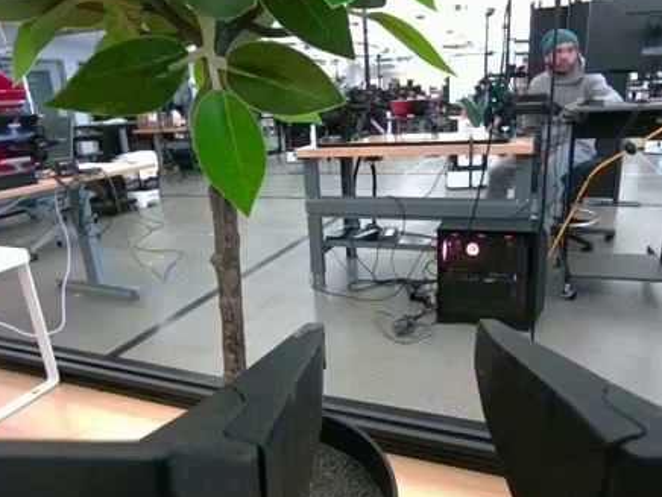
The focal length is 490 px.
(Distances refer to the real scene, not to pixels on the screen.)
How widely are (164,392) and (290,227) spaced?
3.907 metres

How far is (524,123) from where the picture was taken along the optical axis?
2.441 meters

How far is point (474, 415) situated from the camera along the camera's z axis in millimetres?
1697

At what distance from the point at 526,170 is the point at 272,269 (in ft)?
5.639

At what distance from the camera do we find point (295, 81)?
4.94 inches

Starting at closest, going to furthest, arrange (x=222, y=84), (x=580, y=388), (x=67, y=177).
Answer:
1. (x=580, y=388)
2. (x=222, y=84)
3. (x=67, y=177)

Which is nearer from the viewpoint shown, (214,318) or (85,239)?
(214,318)

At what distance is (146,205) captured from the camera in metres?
5.092

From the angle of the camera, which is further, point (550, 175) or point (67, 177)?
point (67, 177)

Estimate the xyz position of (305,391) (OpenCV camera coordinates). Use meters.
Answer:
(-0.004, 0.024, 0.081)

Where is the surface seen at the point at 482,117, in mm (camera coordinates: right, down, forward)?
(784, -676, 2525)

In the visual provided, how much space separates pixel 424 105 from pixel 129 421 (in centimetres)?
250.5

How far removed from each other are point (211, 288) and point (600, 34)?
247.2cm

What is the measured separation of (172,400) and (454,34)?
4.737m

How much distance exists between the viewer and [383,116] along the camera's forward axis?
280.3cm

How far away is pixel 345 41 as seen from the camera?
0.128 metres

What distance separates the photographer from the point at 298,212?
15.642 ft

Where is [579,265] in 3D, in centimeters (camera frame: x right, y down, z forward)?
(139.1, 9.3, 269.0)

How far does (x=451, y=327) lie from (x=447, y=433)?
6.744ft

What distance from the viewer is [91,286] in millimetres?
3122

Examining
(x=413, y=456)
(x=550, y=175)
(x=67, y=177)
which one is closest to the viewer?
(x=413, y=456)

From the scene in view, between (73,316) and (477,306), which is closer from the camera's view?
(477,306)

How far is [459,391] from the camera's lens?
1.842m
